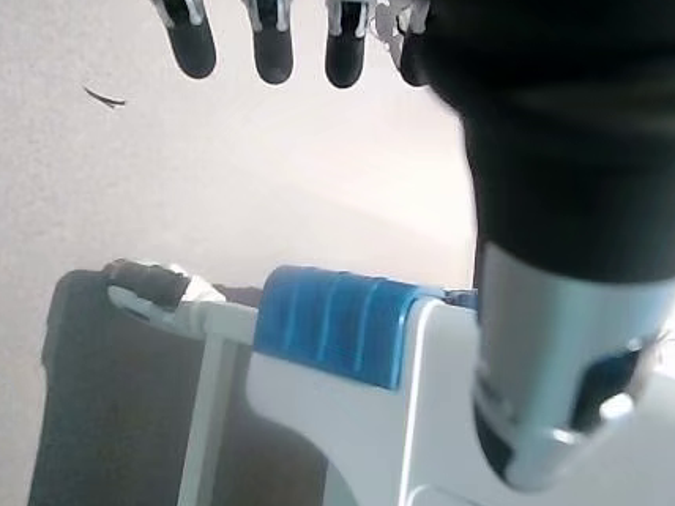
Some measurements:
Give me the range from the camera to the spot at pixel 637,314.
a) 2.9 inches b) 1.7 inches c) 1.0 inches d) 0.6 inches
a
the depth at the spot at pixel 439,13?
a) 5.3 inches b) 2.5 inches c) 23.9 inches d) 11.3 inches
b
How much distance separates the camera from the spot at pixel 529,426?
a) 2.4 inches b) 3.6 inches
b
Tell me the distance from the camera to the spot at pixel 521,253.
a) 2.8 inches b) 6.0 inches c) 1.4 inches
a
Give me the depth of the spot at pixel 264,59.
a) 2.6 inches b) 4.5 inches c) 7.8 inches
c
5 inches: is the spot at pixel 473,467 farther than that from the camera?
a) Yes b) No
a
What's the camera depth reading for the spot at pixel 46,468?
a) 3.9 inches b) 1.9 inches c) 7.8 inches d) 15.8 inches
d
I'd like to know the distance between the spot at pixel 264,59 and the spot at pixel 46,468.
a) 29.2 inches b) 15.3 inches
b
